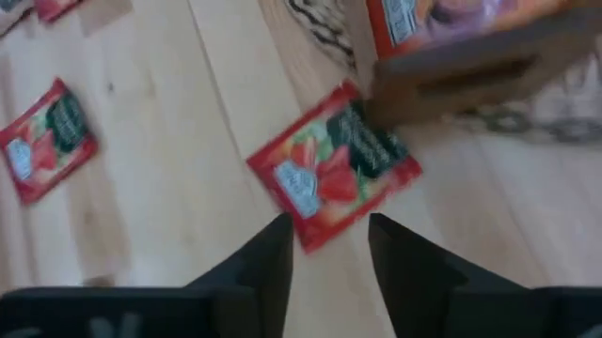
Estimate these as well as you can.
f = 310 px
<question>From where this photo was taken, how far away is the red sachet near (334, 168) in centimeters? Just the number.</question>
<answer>16.6</answer>
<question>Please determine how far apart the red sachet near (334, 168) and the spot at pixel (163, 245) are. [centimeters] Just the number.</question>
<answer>11.6</answer>
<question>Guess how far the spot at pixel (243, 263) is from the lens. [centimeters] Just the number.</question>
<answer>6.9</answer>
